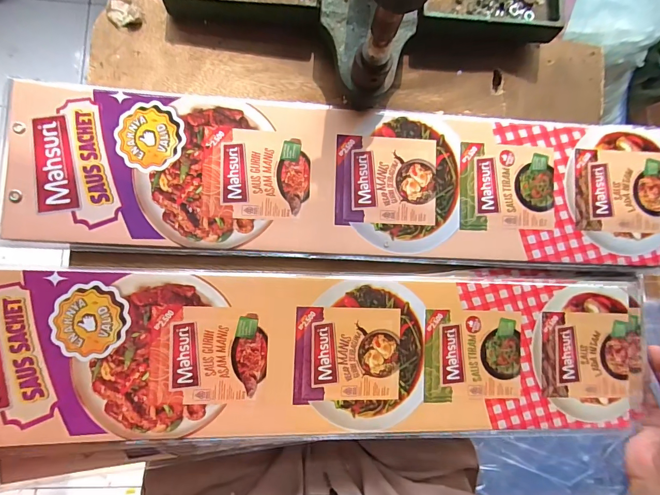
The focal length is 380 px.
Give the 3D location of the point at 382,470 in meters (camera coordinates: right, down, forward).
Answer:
(0.051, 0.218, 0.372)

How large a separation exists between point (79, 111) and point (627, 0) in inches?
46.21

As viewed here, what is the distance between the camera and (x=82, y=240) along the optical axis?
0.30 metres

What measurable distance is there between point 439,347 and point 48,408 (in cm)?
31.1

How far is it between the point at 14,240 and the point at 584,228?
1.606ft

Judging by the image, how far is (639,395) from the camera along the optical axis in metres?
0.36

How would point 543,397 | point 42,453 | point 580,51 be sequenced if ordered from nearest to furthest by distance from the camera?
point 42,453
point 543,397
point 580,51

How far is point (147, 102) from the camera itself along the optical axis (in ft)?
1.02

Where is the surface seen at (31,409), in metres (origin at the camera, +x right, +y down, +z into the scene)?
(-0.219, 0.119, 0.272)

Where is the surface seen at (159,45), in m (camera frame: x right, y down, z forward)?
(-0.152, -0.180, 0.334)

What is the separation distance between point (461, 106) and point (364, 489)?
375 millimetres

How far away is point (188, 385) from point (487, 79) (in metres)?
0.38

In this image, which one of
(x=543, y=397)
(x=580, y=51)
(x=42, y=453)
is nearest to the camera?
(x=42, y=453)

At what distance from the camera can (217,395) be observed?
0.977 ft

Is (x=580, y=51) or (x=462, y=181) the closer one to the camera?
(x=462, y=181)

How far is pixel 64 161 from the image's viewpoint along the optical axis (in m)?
0.30

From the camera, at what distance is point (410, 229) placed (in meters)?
0.34

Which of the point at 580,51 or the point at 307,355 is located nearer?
the point at 307,355

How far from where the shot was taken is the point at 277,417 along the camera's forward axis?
30.6cm

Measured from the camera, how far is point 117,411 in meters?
0.28

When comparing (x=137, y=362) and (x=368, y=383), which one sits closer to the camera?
(x=137, y=362)

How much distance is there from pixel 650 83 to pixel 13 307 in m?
1.51

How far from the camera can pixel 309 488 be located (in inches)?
14.21
